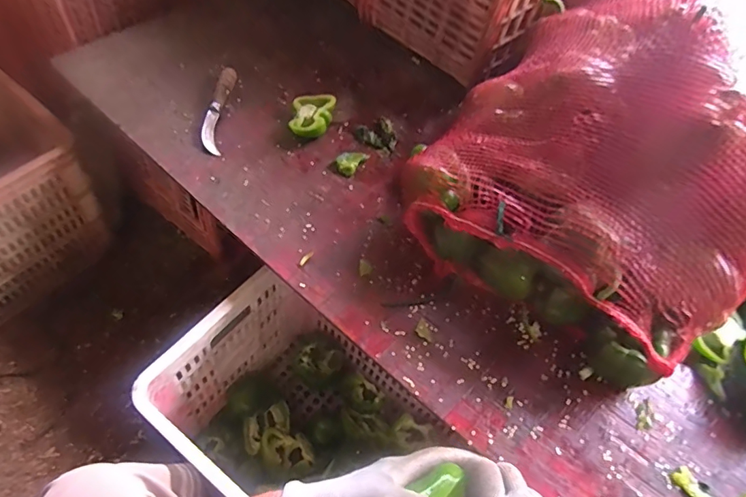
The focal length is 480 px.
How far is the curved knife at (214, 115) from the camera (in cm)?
77.9
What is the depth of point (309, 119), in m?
0.744
